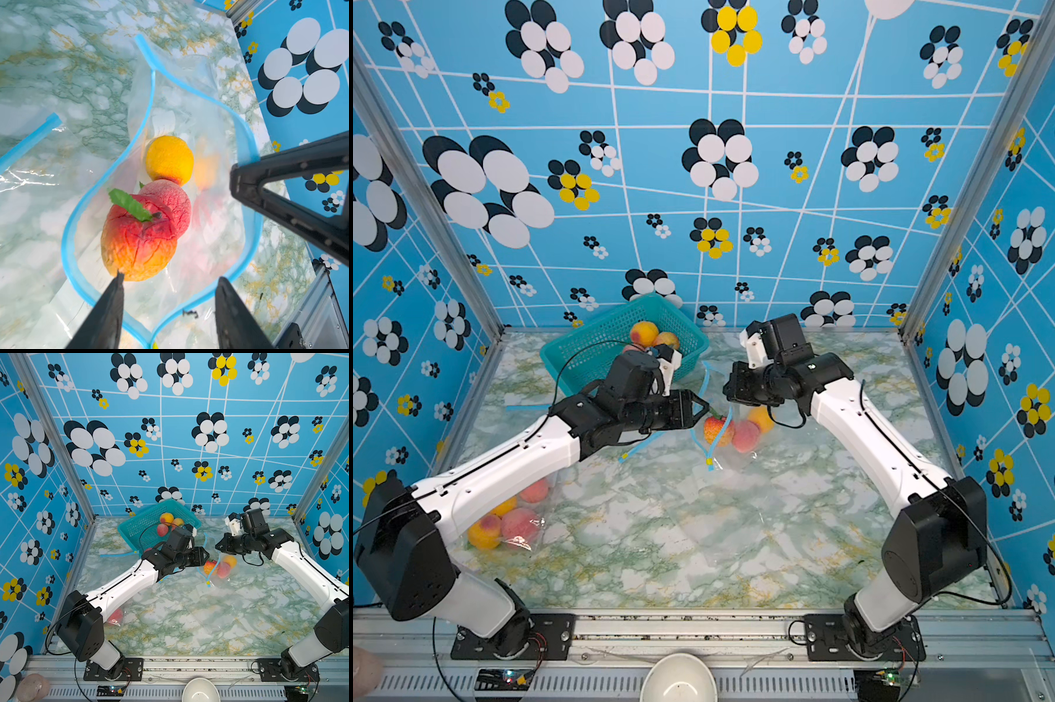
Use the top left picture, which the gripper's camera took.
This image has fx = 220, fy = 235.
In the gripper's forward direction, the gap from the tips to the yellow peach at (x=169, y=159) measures 7 inches.
